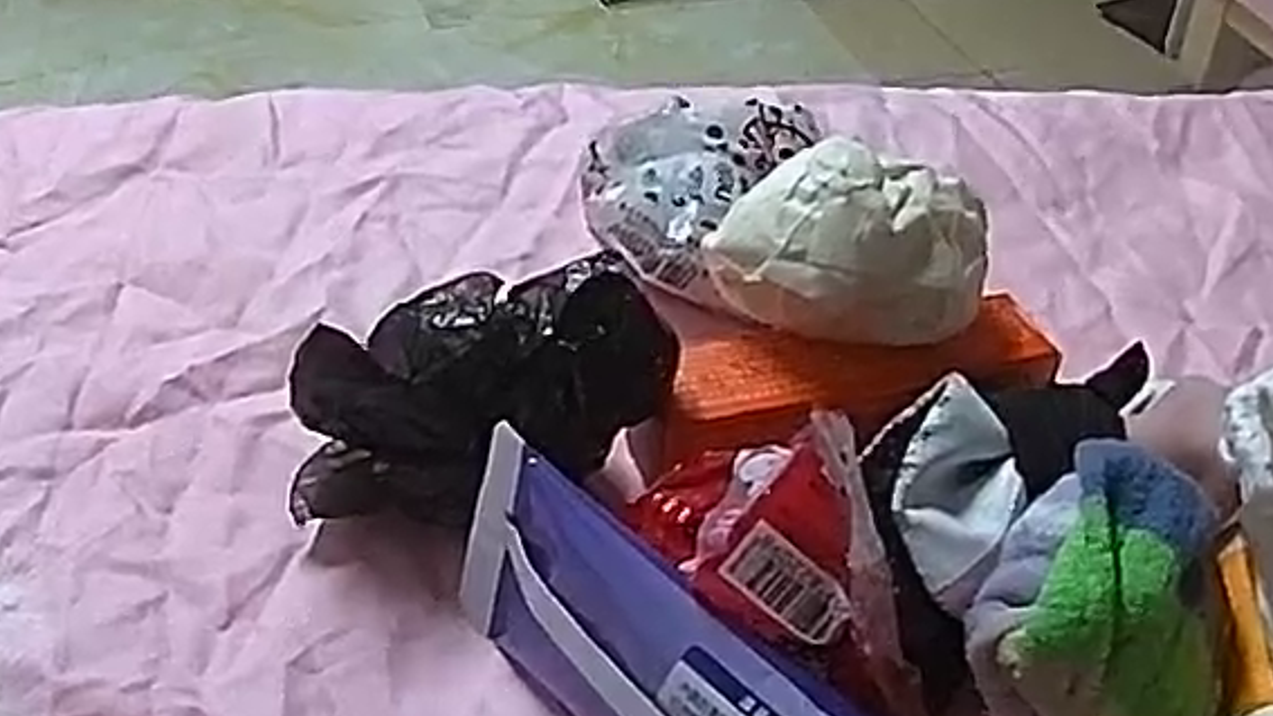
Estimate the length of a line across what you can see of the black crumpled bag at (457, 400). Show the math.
Real size ≈ 7.1 cm
Endpoints: (320, 446), (672, 329)
Apparent size = √((672 − 320)² + (446 − 329)²) = 371 px
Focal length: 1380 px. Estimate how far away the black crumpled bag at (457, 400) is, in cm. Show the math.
Distance from the camera = focal length × real size / apparent size = 1380 × 7.1 / 371 = 26.4 cm
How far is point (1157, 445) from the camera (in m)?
0.248
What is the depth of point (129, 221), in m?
0.341
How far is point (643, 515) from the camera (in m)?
0.250
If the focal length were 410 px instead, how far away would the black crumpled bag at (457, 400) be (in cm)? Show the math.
Distance from the camera = focal length × real size / apparent size = 410 × 7.1 / 371 = 7.8 cm
